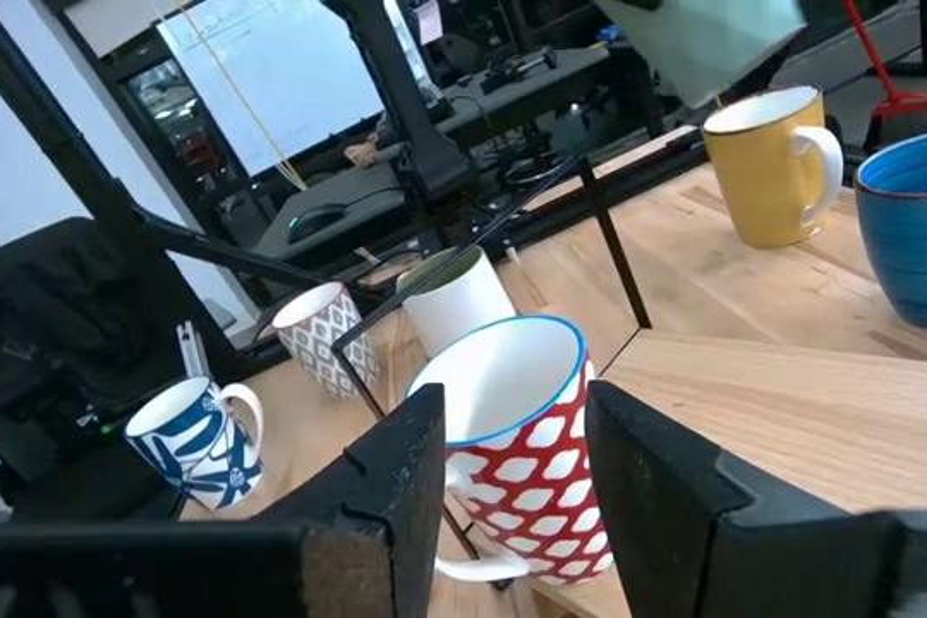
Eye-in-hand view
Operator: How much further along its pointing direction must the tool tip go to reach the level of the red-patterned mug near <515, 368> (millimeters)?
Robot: roughly 144mm
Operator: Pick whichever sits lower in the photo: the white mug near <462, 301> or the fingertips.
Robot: the fingertips
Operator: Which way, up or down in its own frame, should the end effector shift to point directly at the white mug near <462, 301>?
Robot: down
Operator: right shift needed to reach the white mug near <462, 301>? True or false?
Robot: false
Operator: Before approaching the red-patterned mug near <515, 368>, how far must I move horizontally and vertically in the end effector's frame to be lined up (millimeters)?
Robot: right 12mm, down 65mm
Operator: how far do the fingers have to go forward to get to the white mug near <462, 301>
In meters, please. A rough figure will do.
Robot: roughly 0.39m
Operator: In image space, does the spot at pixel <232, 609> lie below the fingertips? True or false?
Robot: true
